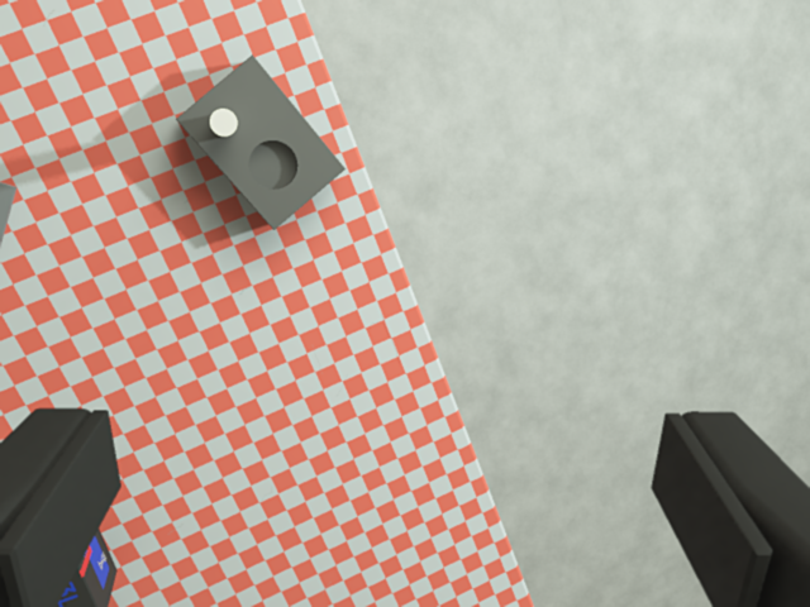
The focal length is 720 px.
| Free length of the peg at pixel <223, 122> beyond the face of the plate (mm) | 48 |
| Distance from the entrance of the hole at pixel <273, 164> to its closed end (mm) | 6 |
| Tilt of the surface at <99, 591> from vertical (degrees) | 0 |
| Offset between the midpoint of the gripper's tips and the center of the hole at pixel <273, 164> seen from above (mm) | 34 |
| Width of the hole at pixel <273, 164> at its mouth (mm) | 26 |
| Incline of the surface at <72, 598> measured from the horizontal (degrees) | 0 |
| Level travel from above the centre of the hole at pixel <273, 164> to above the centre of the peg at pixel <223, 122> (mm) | 32 |
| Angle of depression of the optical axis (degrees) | 71 |
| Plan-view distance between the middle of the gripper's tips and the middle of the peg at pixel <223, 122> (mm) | 60 |
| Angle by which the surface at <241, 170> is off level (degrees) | 0 |
